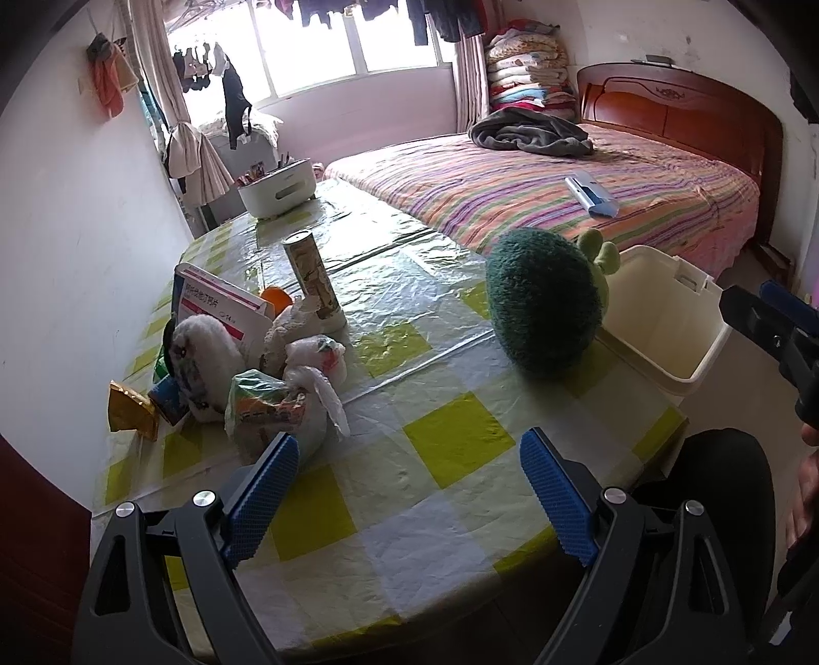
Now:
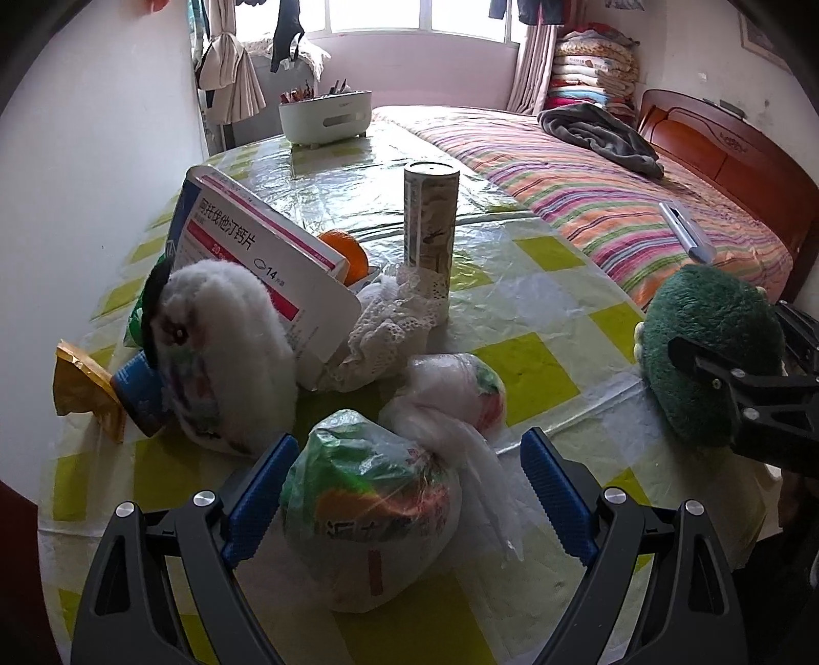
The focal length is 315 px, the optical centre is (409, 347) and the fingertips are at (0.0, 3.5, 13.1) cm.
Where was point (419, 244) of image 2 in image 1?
[303, 283]
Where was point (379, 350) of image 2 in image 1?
[278, 343]
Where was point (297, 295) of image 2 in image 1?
[242, 326]
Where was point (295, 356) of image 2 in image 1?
[243, 357]
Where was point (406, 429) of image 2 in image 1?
[286, 378]
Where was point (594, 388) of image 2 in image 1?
[444, 343]
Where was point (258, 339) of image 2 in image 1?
[219, 348]
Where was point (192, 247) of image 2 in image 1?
[185, 312]
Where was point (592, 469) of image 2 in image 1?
[433, 395]
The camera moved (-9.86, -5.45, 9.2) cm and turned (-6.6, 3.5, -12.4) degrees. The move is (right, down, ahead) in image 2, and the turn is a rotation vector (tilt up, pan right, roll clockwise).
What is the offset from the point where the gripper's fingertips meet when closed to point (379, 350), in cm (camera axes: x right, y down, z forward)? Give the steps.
Same point in image 1: (278, 343)
Lens distortion: too large to triangulate
Estimated depth ≈ 13.1 cm
Right of the camera = (x − centre x) × depth ÷ focal length = (379 − 409) × 13.1 ÷ 315 = -1.2 cm
Down from the camera = (y − centre y) × depth ÷ focal length = (350 − 347) × 13.1 ÷ 315 = 0.1 cm
From the fingertips = (right, down, depth) − fingertips = (-1.2, 0.1, 13.1) − (0.0, 3.5, 13.1) = (-1.2, -3.4, 0.0) cm
Between the fingers? no
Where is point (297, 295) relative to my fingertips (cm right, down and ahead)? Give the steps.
Same point in image 1: (242, 326)
Lens distortion: too large to triangulate
Estimated depth ≈ 14.5 cm
Right of the camera ≈ -5.4 cm
Down from the camera ≈ -2.5 cm
From the fingertips = (right, down, depth) − fingertips = (-5.4, -2.5, 14.5) − (0.0, 3.5, 13.1) = (-5.4, -6.0, 1.4) cm
Between the fingers? no
